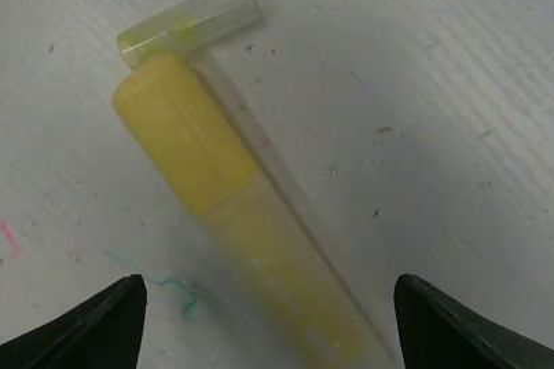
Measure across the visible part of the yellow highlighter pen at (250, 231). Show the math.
True size: about 11.0 cm
Edges: (168, 10), (295, 351)
Size in the image = sqrt((295 - 168)^2 + (351 - 10)^2) = 364 px
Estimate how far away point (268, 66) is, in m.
0.153
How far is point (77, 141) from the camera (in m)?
0.167
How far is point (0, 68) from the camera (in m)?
0.166
